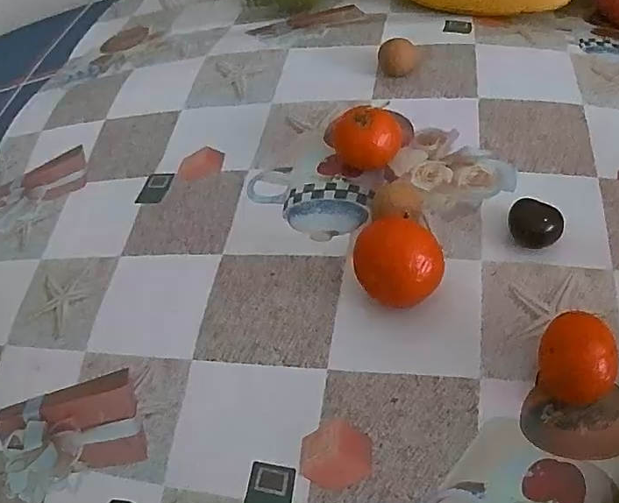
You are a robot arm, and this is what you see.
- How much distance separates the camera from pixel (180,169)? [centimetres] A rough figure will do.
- The camera is 34 centimetres from pixel (180,169).
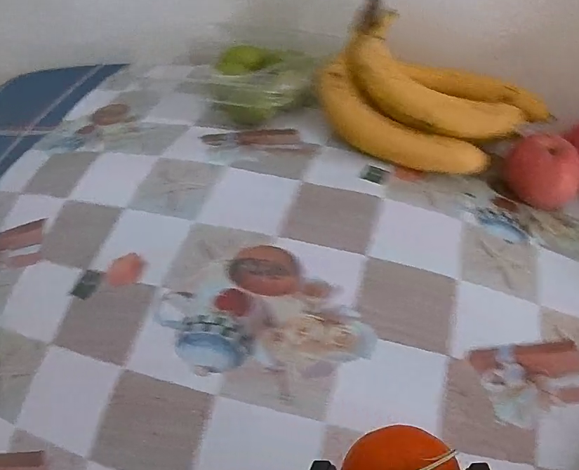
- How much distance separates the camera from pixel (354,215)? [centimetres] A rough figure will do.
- The camera is 33 centimetres from pixel (354,215).
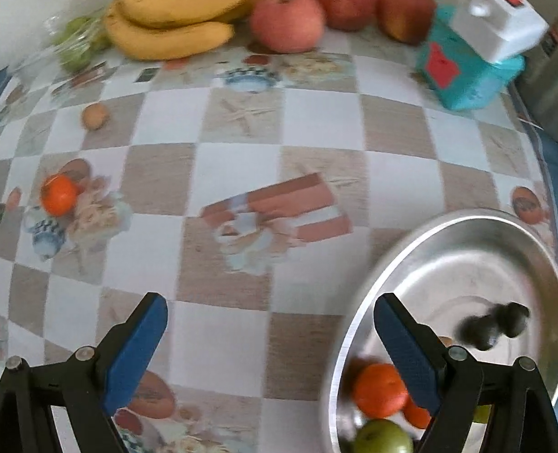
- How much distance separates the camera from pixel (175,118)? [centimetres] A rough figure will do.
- The camera is 22 centimetres from pixel (175,118).
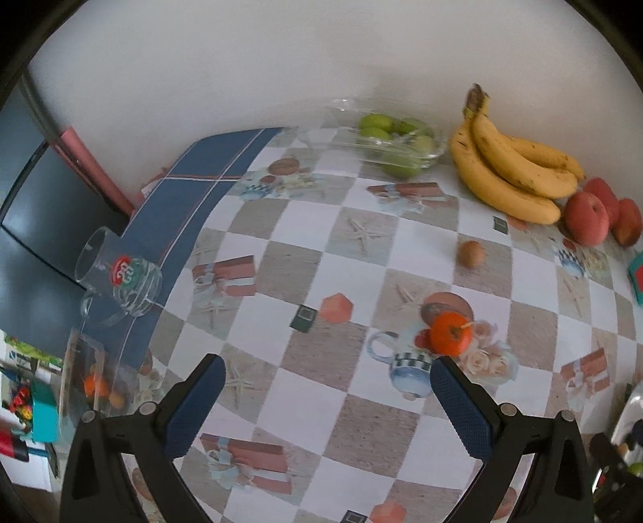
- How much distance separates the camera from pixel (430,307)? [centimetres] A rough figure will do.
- The camera is 21 centimetres from pixel (430,307).
